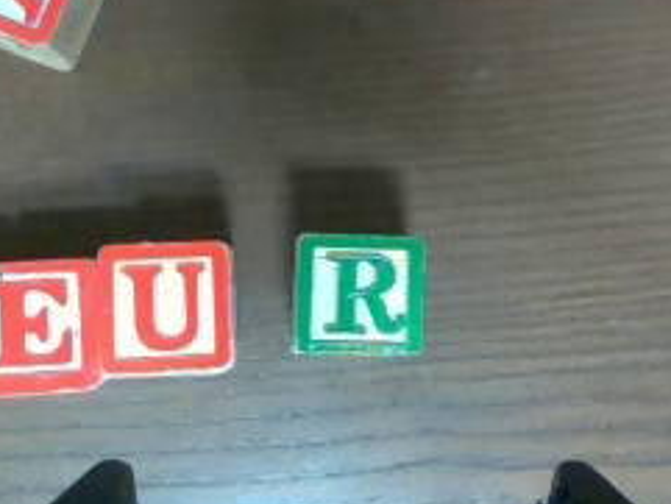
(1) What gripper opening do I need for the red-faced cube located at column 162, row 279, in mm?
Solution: 30mm
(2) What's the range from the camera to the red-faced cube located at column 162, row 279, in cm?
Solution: 20.9cm
